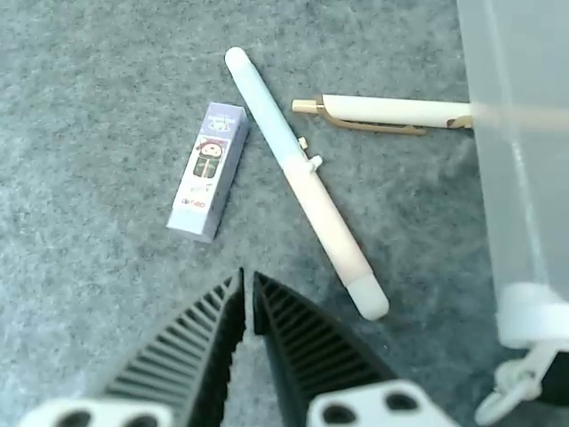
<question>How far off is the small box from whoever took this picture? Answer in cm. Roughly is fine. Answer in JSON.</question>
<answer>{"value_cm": 16}</answer>
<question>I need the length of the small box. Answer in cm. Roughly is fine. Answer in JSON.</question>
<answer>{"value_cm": 6}</answer>
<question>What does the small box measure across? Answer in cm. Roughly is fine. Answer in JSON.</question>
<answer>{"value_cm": 2}</answer>
